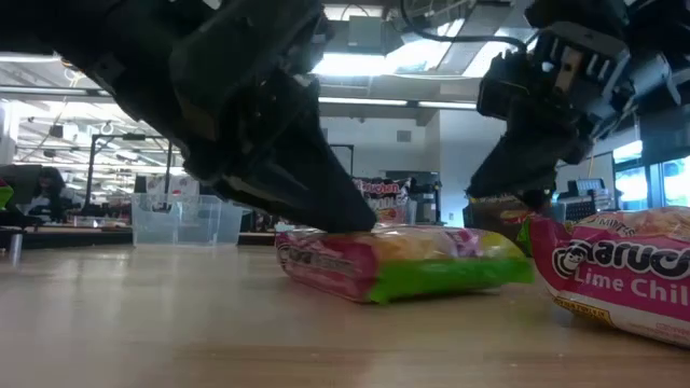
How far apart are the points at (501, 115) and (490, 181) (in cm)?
10.8
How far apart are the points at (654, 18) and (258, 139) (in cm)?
36.5
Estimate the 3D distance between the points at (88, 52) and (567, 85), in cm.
29.3
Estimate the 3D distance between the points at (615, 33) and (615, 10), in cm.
1.9
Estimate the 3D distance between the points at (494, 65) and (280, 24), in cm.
27.9
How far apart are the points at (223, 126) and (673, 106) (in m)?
0.399
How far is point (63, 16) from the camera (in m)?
0.155
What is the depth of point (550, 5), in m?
0.312
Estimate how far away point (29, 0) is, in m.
0.155
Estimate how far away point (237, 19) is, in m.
0.104
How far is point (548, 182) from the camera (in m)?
0.303
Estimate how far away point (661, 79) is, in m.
0.303
